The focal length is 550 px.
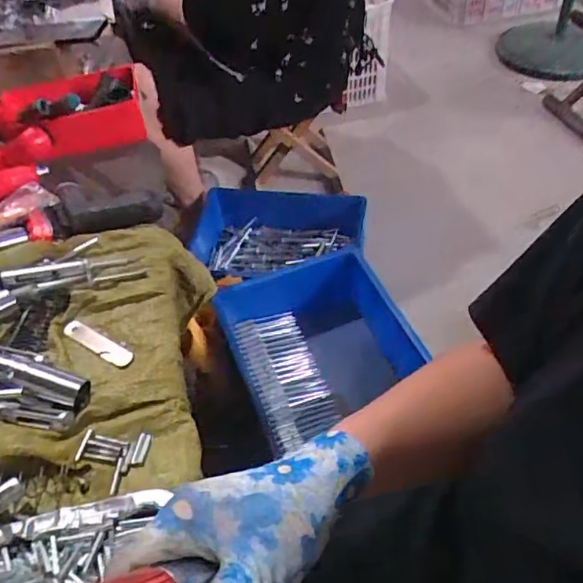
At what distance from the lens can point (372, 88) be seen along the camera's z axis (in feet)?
7.159

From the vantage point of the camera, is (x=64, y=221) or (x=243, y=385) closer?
(x=64, y=221)

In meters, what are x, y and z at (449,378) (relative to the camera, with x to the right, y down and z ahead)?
(0.118, 0.065, 0.410)

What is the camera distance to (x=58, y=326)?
553mm

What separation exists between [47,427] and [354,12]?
1.342m

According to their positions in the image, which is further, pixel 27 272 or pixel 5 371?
pixel 27 272

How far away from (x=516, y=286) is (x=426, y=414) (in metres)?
0.114

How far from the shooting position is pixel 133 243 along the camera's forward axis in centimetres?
63.2

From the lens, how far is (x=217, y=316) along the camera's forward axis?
1027 millimetres

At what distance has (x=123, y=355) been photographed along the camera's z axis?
0.528 metres

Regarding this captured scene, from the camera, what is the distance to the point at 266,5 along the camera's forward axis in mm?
1086

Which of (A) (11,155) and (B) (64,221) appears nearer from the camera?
(B) (64,221)

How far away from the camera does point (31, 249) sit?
23.44 inches

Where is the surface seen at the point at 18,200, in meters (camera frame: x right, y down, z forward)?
(-0.321, -0.107, 0.645)

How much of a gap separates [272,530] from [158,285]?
1.186 feet

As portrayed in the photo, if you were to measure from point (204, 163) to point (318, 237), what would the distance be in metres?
0.508

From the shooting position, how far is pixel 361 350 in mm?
1085

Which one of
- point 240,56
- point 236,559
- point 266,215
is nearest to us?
point 236,559

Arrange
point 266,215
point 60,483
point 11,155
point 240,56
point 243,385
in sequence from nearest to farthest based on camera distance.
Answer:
point 60,483
point 11,155
point 243,385
point 240,56
point 266,215

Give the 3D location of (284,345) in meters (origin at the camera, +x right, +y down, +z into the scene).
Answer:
(-0.014, 0.104, 1.062)

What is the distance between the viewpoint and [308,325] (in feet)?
3.583

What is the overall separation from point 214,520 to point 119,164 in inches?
23.17

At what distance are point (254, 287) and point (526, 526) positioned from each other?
0.666 meters
